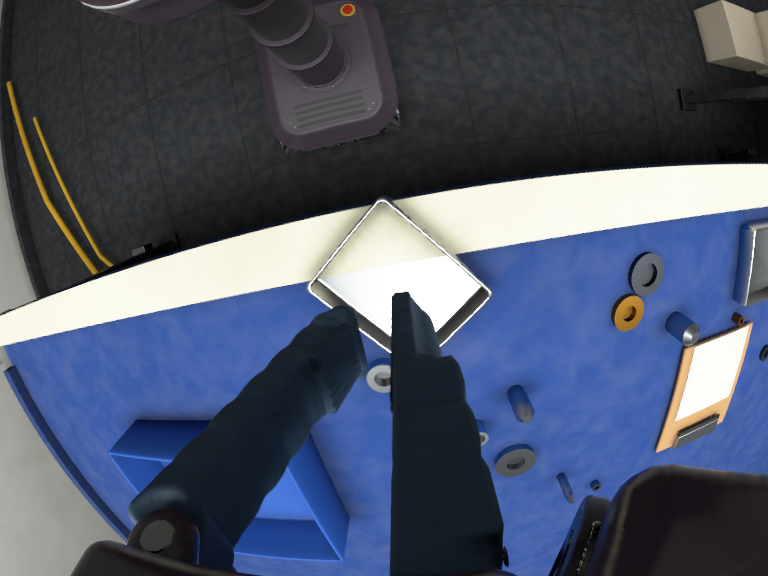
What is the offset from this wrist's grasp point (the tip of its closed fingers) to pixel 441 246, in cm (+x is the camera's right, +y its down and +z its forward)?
(5.2, -6.1, 16.2)

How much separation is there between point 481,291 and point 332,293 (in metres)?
0.171

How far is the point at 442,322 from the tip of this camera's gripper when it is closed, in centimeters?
23.4

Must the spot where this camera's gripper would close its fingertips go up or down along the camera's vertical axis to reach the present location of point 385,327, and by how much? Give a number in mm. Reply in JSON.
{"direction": "down", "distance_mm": 28}

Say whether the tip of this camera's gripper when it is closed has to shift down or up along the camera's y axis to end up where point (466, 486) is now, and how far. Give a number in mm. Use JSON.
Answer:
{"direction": "down", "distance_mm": 22}

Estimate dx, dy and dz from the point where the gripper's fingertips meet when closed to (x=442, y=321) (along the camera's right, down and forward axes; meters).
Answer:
(0.063, 0.021, 0.223)

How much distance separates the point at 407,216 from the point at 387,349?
151mm

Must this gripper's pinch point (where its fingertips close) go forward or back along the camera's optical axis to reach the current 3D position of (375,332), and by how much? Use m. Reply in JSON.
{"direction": "forward", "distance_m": 0.215}

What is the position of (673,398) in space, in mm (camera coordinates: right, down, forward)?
(496, 189, 444)

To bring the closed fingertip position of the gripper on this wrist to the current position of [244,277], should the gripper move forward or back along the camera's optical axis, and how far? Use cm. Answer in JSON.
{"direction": "forward", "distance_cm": 21.4}

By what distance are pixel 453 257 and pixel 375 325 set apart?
5.03 inches

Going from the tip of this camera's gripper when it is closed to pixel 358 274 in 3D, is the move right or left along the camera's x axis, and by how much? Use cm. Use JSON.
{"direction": "left", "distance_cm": 3.5}

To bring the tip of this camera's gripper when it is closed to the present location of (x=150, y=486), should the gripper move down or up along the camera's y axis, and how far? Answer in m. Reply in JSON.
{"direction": "down", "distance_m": 0.038}

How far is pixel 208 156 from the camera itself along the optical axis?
1241 mm

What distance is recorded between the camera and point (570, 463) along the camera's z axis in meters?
0.504

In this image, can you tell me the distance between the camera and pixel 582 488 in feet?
1.739

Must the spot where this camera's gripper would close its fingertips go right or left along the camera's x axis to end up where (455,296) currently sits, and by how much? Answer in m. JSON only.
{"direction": "right", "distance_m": 0.076}

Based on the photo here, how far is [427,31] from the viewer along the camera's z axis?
1.054 metres

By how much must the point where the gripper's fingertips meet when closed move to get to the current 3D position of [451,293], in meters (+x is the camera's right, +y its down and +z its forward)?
(0.071, -0.013, 0.211)

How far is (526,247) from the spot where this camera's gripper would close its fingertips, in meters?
0.257
